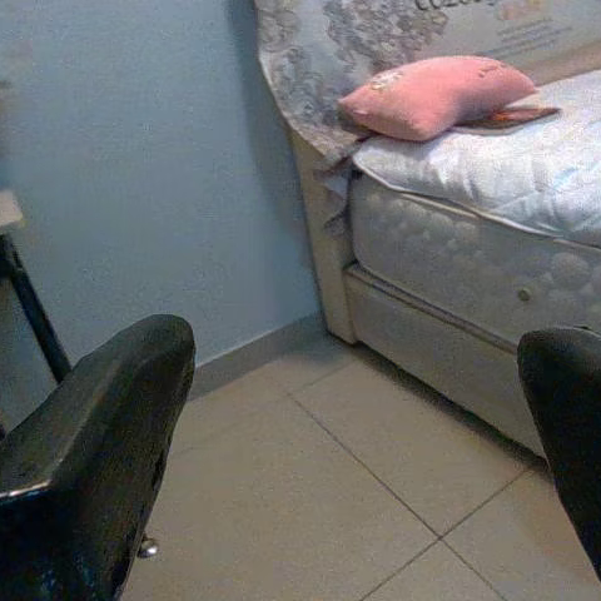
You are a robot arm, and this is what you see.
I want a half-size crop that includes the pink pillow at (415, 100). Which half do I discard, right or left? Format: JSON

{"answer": "left"}

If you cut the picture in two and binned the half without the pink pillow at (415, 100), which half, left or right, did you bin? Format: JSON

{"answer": "left"}

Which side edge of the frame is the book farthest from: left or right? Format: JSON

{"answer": "left"}

